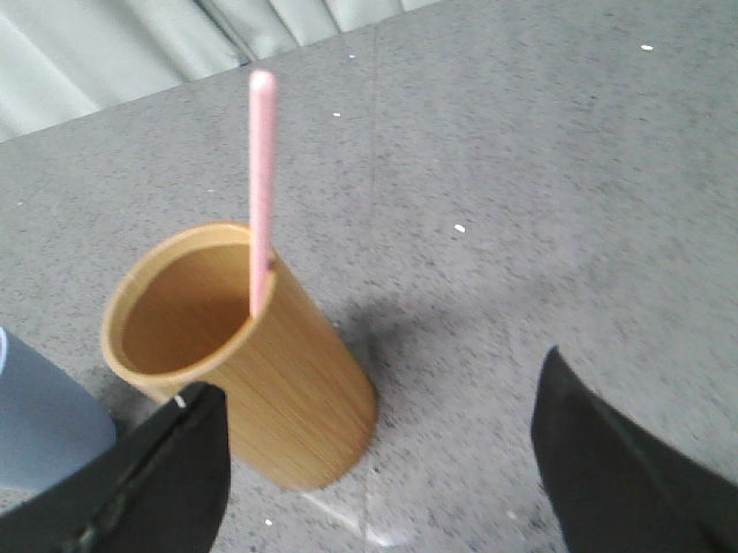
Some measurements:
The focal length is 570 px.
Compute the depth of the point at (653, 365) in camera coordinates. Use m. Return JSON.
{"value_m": 0.287}

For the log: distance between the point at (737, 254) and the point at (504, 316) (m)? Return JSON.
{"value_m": 0.126}

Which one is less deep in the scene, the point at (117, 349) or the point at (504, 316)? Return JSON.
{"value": "point at (117, 349)"}

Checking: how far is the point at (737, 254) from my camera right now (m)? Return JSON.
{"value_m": 0.307}

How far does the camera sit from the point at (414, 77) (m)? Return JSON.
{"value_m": 0.510}

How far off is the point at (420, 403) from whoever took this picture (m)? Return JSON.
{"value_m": 0.317}

